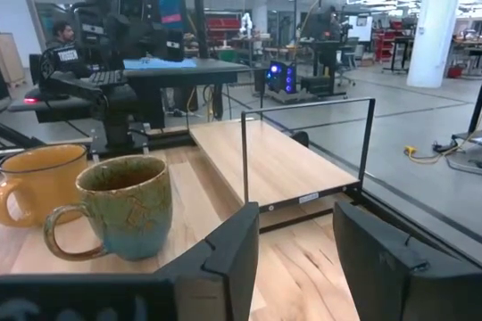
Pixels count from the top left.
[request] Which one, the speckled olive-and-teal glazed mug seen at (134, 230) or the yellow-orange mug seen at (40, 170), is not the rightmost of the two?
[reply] the yellow-orange mug
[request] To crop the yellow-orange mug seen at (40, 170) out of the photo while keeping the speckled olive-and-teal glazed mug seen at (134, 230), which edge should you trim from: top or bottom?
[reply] top
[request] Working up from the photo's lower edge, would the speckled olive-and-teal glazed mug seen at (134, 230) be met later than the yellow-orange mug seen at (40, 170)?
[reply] no
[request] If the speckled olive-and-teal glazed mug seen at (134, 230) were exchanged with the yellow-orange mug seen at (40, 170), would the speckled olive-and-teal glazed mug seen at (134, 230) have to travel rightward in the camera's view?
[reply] no
